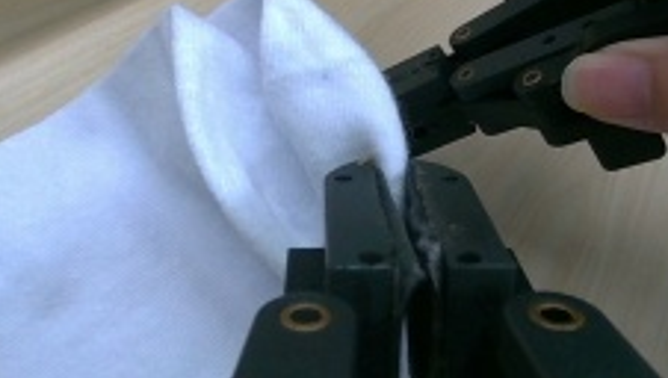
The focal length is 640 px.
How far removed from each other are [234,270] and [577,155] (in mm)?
168

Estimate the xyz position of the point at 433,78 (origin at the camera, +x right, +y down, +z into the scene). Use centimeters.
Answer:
(2.7, -3.0, 17.4)

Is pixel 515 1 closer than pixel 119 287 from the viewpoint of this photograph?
No

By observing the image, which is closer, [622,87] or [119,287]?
[622,87]

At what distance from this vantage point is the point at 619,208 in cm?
26.4

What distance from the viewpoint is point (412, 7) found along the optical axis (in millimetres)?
266

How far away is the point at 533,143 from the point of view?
10.20 inches

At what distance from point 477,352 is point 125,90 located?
0.448ft

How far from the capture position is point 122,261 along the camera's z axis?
159mm

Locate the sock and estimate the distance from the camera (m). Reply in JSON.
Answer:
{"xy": [158, 214], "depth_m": 0.168}

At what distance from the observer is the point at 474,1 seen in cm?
28.7

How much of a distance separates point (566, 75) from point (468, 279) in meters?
0.083

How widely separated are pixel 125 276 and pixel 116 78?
0.060 metres

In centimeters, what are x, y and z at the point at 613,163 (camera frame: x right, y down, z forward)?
(7.5, -0.7, 17.0)

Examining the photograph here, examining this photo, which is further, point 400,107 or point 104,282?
point 400,107

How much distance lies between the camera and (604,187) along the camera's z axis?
0.871 feet

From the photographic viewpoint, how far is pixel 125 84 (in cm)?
18.0

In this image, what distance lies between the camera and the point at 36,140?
0.169 m
